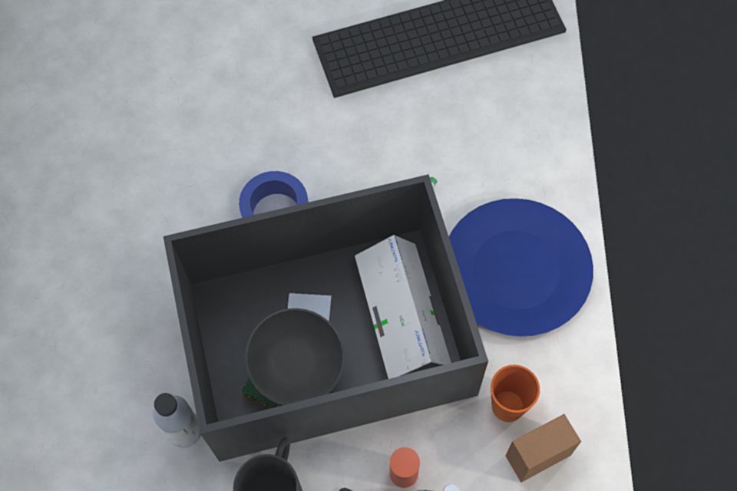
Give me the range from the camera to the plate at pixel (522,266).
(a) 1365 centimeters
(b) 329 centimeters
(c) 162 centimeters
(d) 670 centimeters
c

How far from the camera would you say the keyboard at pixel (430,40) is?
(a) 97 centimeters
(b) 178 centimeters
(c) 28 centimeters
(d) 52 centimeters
b

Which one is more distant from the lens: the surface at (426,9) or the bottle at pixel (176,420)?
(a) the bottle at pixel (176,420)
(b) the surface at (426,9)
b

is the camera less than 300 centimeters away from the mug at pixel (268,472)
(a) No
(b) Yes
b

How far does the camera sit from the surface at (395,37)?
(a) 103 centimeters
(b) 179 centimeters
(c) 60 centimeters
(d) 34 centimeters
b

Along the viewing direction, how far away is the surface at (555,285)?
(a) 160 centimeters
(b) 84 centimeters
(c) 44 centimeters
a

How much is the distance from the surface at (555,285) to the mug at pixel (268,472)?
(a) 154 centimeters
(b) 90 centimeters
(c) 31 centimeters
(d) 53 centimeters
d

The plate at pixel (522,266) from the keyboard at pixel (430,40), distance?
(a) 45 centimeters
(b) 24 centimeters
a

